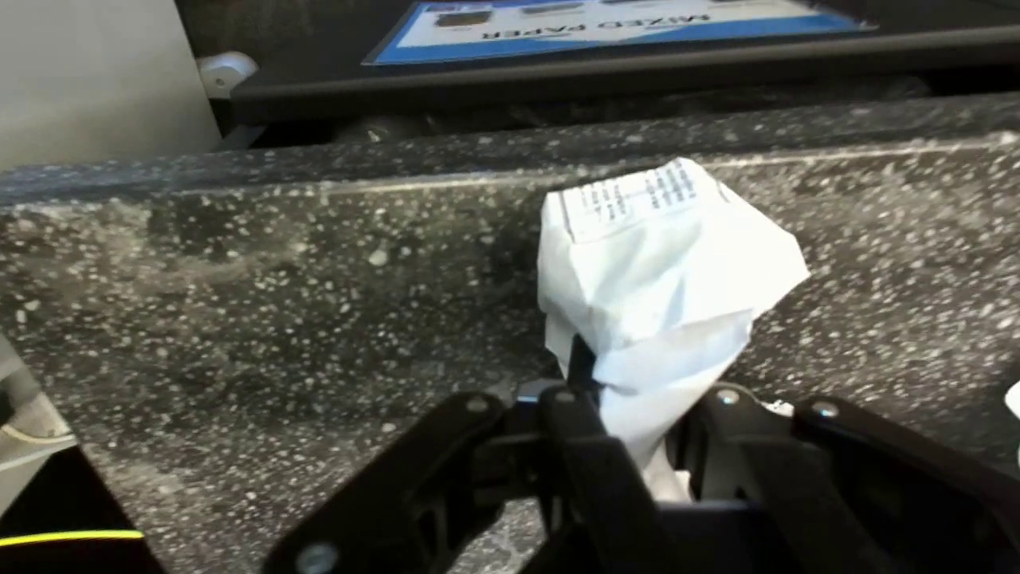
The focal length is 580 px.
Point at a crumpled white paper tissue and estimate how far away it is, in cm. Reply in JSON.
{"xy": [668, 270], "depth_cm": 12.2}
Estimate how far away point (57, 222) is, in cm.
15.8
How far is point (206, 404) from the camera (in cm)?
19.8
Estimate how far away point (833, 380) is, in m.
0.196
